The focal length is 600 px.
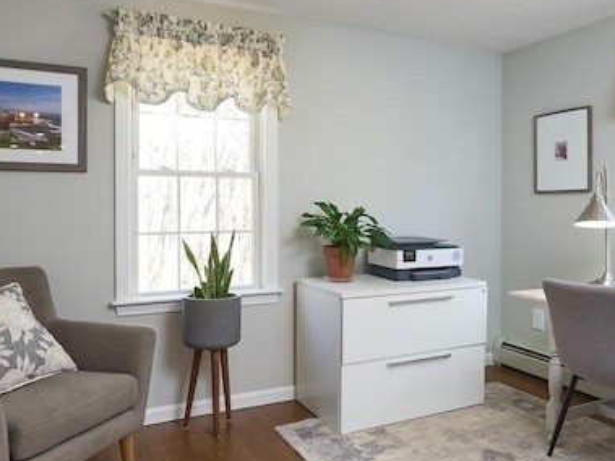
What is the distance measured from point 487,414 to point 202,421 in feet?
5.14

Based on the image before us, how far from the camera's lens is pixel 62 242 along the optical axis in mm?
3084

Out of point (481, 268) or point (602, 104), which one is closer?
point (602, 104)

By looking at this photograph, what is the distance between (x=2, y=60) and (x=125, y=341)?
1439mm

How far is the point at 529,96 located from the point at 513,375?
1.90 meters

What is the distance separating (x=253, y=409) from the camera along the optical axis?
133 inches

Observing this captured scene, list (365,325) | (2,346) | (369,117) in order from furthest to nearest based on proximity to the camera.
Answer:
(369,117) > (365,325) > (2,346)

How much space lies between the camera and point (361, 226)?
3556 mm

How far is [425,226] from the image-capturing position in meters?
3.95

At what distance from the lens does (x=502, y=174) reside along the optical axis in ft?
13.8

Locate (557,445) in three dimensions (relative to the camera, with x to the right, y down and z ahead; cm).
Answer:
(121, 104, 272)

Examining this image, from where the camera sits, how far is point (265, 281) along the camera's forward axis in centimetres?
347

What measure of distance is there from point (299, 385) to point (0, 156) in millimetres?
1905

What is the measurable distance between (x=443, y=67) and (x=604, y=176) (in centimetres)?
135

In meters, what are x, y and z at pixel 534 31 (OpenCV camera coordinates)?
(1.42, -1.23, 3.69)

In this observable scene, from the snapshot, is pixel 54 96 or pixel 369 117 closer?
pixel 54 96

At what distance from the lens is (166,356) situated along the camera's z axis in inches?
129

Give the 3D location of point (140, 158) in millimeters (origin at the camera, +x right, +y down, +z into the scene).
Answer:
(-858, -368, 3276)

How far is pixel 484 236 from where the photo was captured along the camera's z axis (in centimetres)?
416

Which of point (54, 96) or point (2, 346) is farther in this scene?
point (54, 96)

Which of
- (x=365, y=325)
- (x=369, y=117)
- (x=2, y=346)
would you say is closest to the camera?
(x=2, y=346)

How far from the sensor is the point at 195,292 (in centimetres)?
313

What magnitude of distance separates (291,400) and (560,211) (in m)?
2.06
